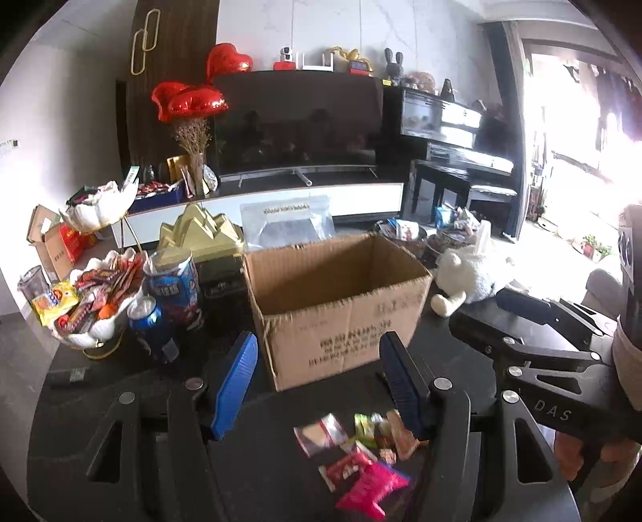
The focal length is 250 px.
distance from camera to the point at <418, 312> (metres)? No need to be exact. 0.34m.
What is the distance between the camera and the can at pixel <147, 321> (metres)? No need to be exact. 0.29m.
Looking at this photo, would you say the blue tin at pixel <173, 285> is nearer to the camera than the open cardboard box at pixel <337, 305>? No.
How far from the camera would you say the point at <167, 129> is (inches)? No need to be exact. 48in.
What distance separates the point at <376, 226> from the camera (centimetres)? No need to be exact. 65cm.
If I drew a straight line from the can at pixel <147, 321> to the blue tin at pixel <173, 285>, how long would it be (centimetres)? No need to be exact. 8cm.
